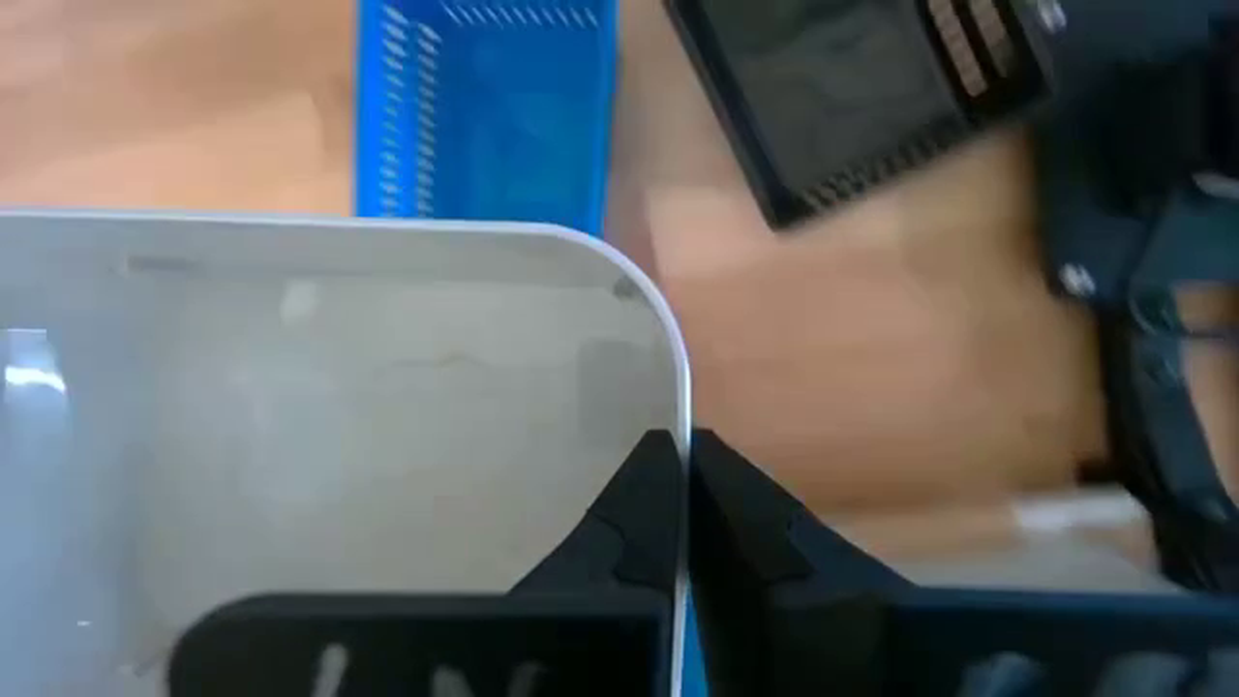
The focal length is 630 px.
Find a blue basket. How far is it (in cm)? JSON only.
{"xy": [488, 70], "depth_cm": 31.7}
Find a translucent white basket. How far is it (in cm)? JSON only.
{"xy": [330, 405], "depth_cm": 15.6}
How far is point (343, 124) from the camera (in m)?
0.34
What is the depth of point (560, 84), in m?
0.31
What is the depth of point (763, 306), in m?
0.31
